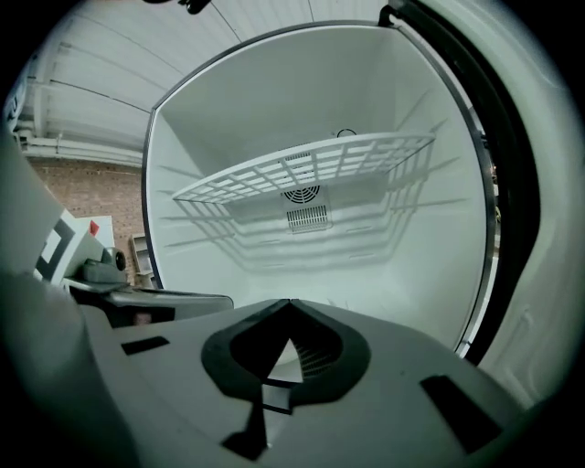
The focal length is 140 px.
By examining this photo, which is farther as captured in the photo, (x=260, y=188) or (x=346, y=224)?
(x=346, y=224)

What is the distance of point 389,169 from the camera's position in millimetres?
211

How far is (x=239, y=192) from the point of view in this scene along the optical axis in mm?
235

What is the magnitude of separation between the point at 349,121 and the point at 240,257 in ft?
1.347

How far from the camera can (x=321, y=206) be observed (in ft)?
0.975

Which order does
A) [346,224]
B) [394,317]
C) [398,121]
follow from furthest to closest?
[346,224], [394,317], [398,121]

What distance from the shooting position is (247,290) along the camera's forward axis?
0.328 metres

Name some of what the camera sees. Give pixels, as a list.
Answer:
- wire shelf (311, 174)

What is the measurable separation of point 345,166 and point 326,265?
8.43 inches

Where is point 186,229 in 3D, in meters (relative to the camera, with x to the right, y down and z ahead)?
(-0.172, -0.004, 0.192)

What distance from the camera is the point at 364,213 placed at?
280mm

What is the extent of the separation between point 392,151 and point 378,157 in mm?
22

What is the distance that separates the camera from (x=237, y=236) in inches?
12.88

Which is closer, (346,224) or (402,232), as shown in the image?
(402,232)

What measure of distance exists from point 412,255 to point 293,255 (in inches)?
9.48

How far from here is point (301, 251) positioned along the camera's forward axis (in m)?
0.318

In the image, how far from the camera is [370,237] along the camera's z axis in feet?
0.927

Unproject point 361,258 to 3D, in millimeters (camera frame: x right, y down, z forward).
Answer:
(158, 60, 292)
